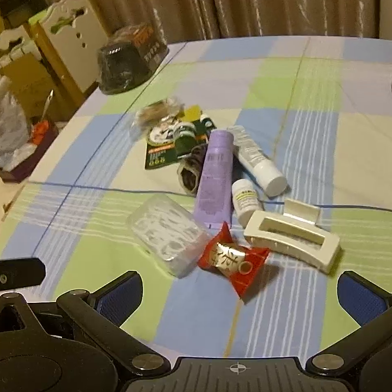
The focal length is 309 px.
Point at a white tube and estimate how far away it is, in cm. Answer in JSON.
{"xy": [259, 161], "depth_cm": 32.9}
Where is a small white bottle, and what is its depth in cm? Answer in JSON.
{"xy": [245, 198], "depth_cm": 30.2}
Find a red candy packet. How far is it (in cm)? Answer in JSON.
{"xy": [234, 260], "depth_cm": 25.4}
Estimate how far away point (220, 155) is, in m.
0.33
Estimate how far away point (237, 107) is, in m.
0.44
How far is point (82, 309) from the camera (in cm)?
7.5
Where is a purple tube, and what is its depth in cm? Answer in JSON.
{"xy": [215, 171], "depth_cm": 32.5}
